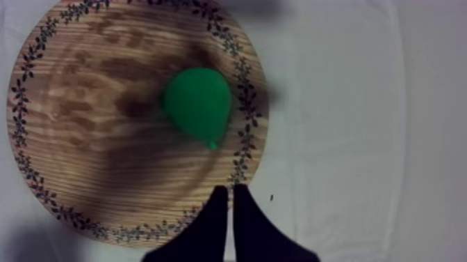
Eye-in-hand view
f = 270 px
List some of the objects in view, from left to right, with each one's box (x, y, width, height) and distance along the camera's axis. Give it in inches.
round wooden board: [7, 0, 261, 247]; 10.3 in
green balloon: [163, 68, 68, 82]; 9.3 in

